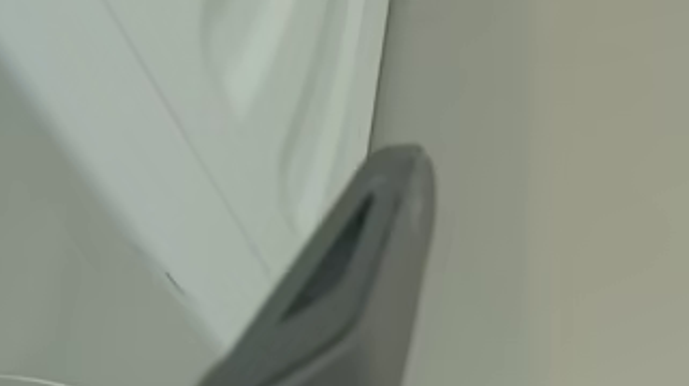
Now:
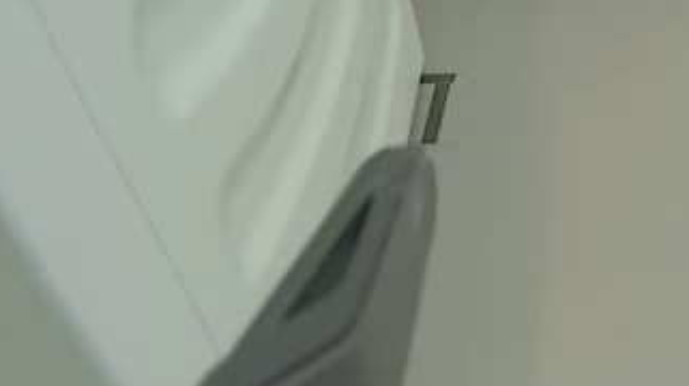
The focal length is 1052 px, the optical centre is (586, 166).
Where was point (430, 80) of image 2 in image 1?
out of view
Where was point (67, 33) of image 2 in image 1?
out of view
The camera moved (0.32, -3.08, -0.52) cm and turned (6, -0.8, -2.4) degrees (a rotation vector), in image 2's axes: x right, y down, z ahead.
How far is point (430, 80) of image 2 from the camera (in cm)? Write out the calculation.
Match in image 1: out of view, so can't triangulate
Depth by eye ≈ 84.1 cm
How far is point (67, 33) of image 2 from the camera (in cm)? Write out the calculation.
Match in image 1: out of view, so can't triangulate
Depth by eye ≈ 31.9 cm
